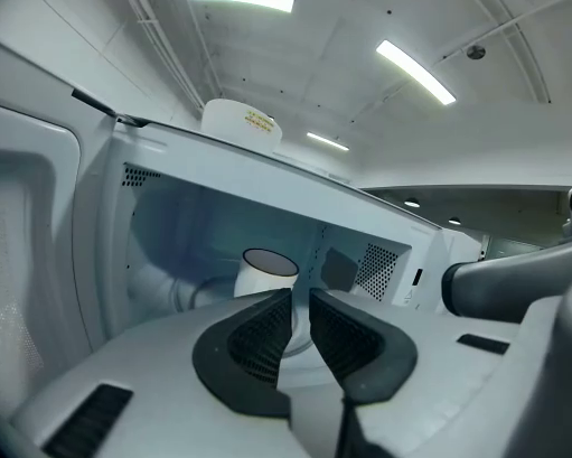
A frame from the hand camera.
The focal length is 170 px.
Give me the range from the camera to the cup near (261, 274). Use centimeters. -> It's 18.6 centimeters away.
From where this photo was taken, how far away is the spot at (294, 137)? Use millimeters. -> It's 4878 millimeters away.
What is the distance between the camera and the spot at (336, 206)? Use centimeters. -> Maybe 13.0 centimeters.
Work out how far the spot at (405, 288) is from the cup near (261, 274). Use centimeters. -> I get 17.1 centimeters.
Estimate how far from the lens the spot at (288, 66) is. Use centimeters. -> 261.7 centimeters, roughly.
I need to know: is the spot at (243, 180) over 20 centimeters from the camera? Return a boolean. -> false
